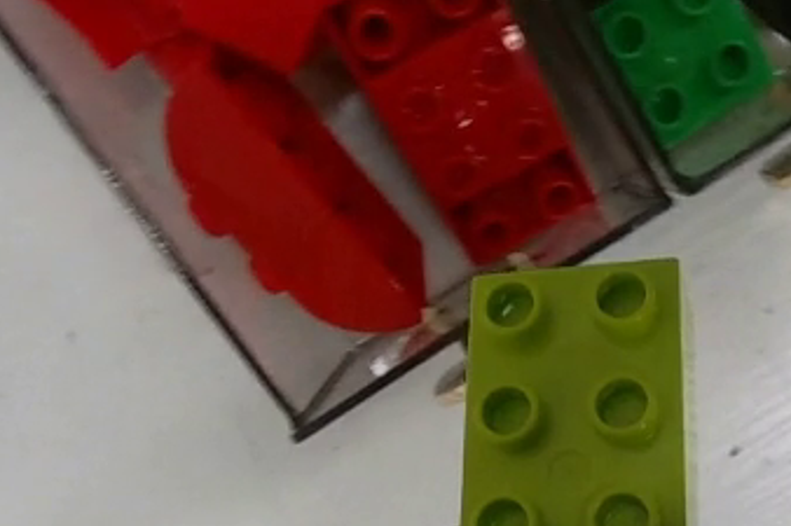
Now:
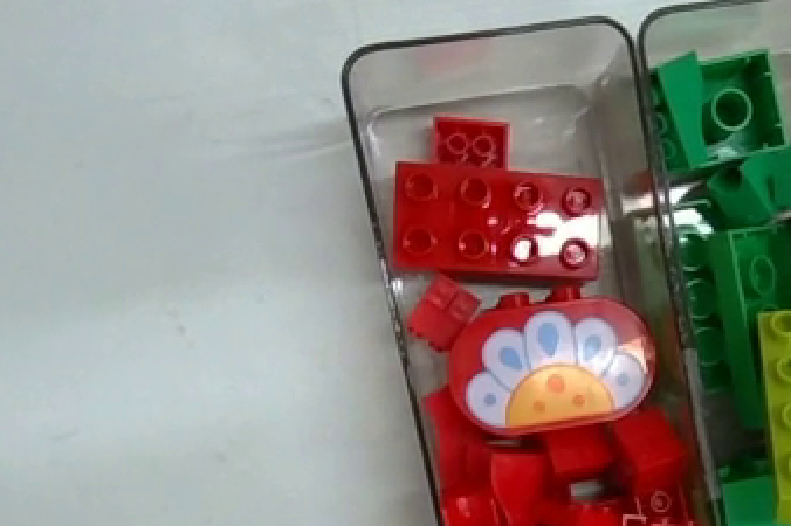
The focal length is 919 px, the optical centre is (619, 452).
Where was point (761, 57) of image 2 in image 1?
out of view
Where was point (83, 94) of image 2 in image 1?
out of view
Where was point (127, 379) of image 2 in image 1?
out of view
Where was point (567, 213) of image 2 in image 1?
out of view
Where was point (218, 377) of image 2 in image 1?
out of view
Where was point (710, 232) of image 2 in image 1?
out of view
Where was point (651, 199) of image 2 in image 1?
out of view
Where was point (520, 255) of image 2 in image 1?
out of view
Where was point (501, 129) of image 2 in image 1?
out of view
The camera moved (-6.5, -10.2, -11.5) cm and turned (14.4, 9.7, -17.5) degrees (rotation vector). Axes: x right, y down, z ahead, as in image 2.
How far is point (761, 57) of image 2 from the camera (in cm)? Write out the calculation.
Same point in image 1: out of view, so can't triangulate
Estimated depth ~ 28.9 cm
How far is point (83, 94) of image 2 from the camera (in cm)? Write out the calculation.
Same point in image 1: out of view, so can't triangulate
Estimated depth ~ 27.5 cm
